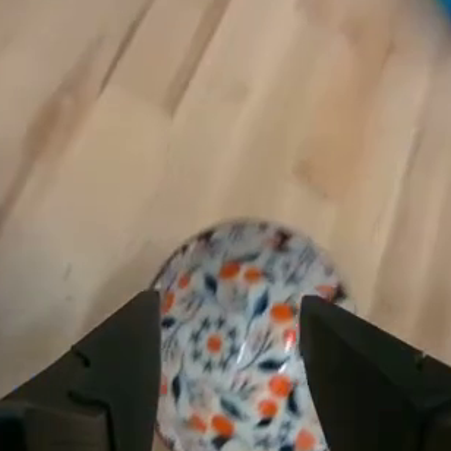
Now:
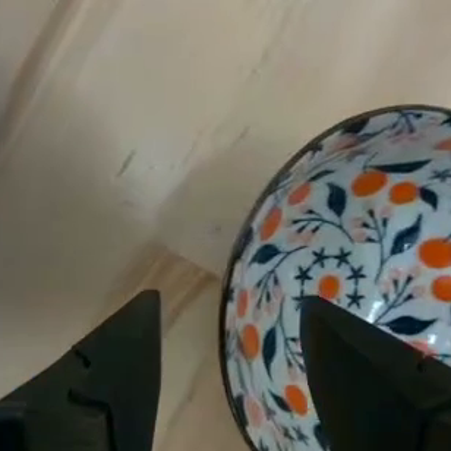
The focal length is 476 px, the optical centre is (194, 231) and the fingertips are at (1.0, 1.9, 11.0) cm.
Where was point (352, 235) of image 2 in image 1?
[225, 306]
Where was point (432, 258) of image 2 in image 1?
[279, 316]
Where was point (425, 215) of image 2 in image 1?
[269, 288]
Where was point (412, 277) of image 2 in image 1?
[269, 331]
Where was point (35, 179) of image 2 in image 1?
[5, 288]
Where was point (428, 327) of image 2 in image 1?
[284, 363]
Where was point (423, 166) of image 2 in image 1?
[258, 256]
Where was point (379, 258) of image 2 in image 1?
[246, 321]
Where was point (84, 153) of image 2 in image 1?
[38, 267]
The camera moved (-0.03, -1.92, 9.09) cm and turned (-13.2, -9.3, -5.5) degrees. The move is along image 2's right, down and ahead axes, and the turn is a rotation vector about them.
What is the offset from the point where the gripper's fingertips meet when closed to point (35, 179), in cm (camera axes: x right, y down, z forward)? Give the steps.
In image 1: (5, 288)
Lens distortion: small
Corrected for the turn = (5, 288) rotated by (13.2, 9.3, 5.5) degrees = (90, 164)
Parallax in x = 90 − 35 = 55 px
Pixels from centre = 90 − 194 = -104 px
Depth = (focal length × move right − pixels from centre × move ahead) ÷ parallax = (476 × (-0.03) − (-104) × 9.09) ÷ 55 = (-14.28 − (-945.36)) ÷ 55 = 931.08 ÷ 55 = 16.9 cm
Right of the camera = (x − centre x) × depth ÷ focal length = (35 − 194) × 16.9 ÷ 476 = -5.6 cm
Down from the camera = (y − centre y) × depth ÷ focal length = (179 − 231) × 16.9 ÷ 476 = -1.8 cm
Offset = (right, down, depth) − fingertips = (-5.6, -1.8, 16.9) − (1.0, 1.9, 11.0) = (-6.6, -3.7, 5.9) cm
Between the fingers? no
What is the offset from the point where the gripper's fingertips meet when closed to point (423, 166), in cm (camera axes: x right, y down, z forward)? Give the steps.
In image 1: (258, 256)
Lens distortion: small
Corrected for the turn = (258, 256) rotated by (13.2, 9.3, 5.5) degrees = (343, 154)
Parallax in x = 343 − 423 = -80 px
Pixels from centre = 343 − 194 = 149 px
Depth = (focal length × move right − pixels from centre × move ahead) ÷ parallax = (476 × (-0.03) − 149 × 9.09) ÷ (-80) = (-14.28 − 1354.41) ÷ (-80) = -1368.69 ÷ (-80) = 17.1 cm
Right of the camera = (x − centre x) × depth ÷ focal length = (423 − 194) × 17.1 ÷ 476 = 8.2 cm
Down from the camera = (y − centre y) × depth ÷ focal length = (166 − 231) × 17.1 ÷ 476 = -2.3 cm
Offset = (right, down, depth) − fingertips = (8.2, -2.3, 17.1) − (1.0, 1.9, 11.0) = (7.2, -4.2, 6.1) cm
Between the fingers? no
